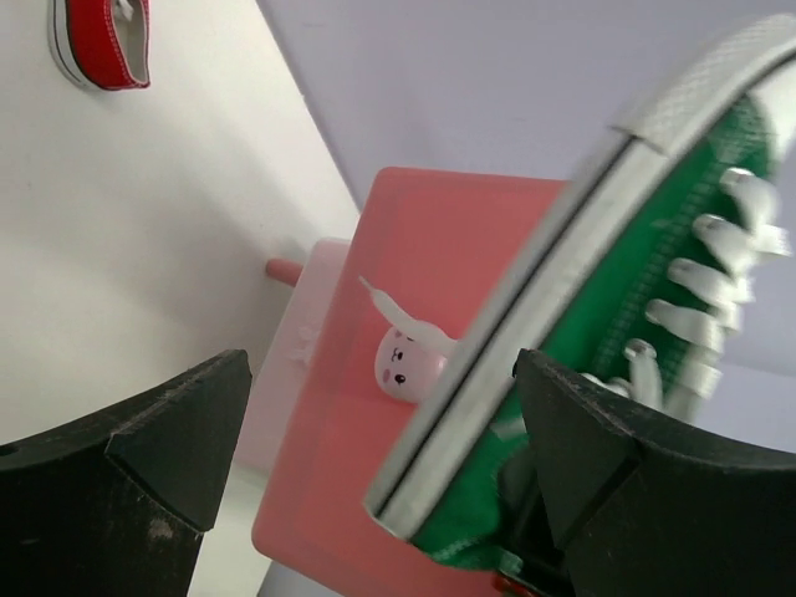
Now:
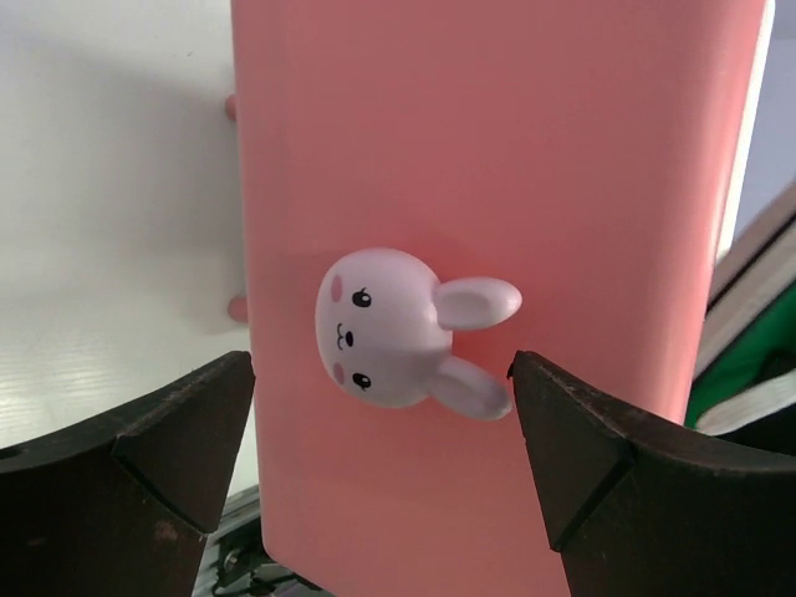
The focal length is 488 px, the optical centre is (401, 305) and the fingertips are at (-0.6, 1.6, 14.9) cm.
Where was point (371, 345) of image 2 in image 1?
[412, 361]
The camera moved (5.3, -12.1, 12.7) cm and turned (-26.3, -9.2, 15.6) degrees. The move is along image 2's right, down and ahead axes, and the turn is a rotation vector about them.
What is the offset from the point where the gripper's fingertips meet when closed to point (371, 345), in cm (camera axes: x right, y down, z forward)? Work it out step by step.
In image 1: (412, 361)
Lens distortion: small
With the camera's turn undone = (412, 361) rotated by (26.3, 9.2, -15.6) degrees = (478, 114)
Shift in y = 114 - 345 = -231 px
Pixels from centre = 114 - 305 = -191 px
Depth = (focal length * move down - pixels from centre * move ahead) / shift = (488 * (-12.1) - (-191) * 12.7) / (-231) = (-5904.8 - (-2425.7)) / (-231) = -3479.1 / (-231) = 15.1 cm
Right of the camera = (x - centre x) * depth / focal length = (371 - 401) * 15.1 / 488 = -0.9 cm
Down from the camera = (y - centre y) * depth / focal length = (345 - 305) * 15.1 / 488 = 1.2 cm
From the fingertips = (right, down, depth) - fingertips = (-0.9, 1.2, 15.1) - (-0.6, 1.6, 14.9) = (-0.3, -0.4, 0.2) cm
If I closed now, would that point be between the fingertips? yes
